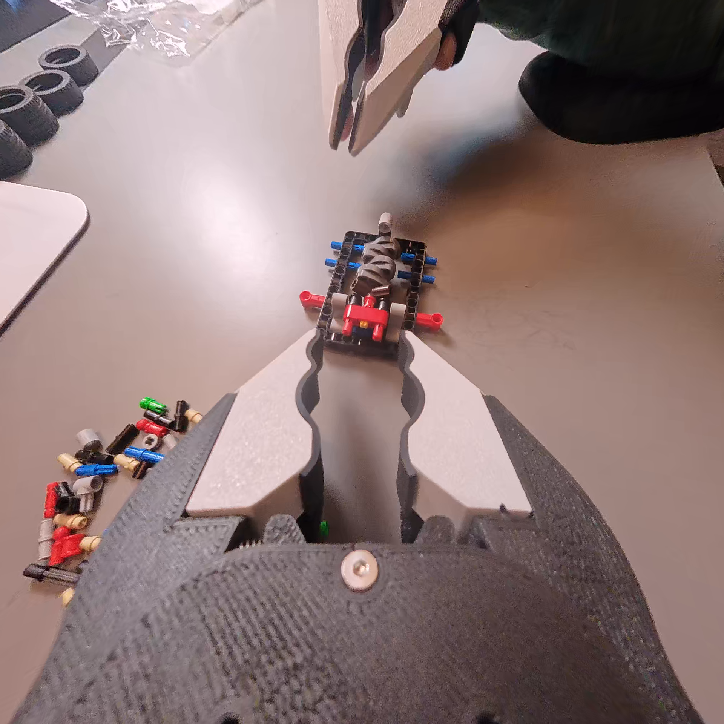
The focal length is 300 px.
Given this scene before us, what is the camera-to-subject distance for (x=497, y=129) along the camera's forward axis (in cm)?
27.1

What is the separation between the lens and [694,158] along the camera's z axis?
25.8 centimetres

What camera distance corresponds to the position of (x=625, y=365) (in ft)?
0.587

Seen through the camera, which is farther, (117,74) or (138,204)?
(117,74)

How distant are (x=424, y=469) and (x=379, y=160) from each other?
26.4cm

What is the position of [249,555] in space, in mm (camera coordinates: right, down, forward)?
(-19, 33, 52)

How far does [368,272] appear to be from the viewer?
164 mm

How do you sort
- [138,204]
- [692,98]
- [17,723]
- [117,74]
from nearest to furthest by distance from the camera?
[17,723] < [138,204] < [692,98] < [117,74]

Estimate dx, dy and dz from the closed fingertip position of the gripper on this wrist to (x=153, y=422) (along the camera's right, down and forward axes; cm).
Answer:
(-10.9, 4.6, 0.6)

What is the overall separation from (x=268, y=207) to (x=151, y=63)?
0.813 ft

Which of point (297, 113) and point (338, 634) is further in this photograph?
point (297, 113)

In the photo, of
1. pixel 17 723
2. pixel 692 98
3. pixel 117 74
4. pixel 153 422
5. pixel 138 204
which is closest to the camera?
pixel 17 723

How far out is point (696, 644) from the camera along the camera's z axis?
0.415 feet

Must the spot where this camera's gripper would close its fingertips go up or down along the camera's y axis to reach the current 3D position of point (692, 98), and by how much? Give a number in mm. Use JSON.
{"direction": "up", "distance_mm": 202}

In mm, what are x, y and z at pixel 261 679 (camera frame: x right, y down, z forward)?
(-13, 41, 39)

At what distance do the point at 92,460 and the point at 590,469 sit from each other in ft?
0.818

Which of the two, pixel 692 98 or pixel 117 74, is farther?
pixel 117 74

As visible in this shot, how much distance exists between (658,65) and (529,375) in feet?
0.898

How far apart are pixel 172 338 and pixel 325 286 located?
0.098m

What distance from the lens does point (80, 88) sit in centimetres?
28.0

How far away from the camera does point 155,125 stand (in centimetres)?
26.7

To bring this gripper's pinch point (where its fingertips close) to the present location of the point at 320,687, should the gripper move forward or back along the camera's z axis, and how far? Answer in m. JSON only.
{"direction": "back", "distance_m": 0.114}

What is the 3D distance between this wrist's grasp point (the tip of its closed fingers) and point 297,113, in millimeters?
254

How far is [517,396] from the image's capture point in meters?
0.171

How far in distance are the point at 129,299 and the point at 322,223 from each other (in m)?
0.137

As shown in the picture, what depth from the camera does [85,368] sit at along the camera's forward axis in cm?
17.4

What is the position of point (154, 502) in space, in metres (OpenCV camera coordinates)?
(-0.044, 0.029, 0.064)
